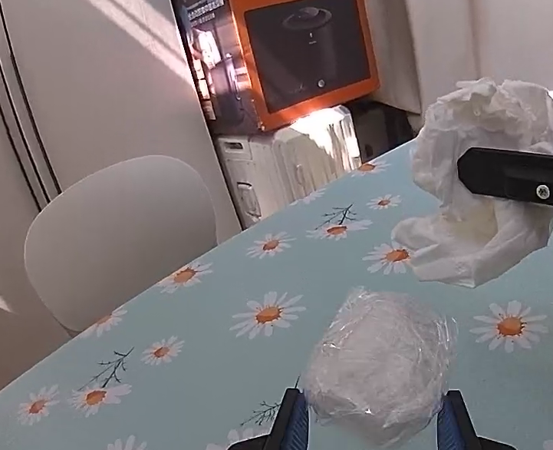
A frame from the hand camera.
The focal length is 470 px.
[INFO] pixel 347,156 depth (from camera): 129 cm.
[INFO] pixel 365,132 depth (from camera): 145 cm.
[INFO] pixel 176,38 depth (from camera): 126 cm.
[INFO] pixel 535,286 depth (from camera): 33 cm.
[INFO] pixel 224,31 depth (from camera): 110 cm.
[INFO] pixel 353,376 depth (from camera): 13 cm.
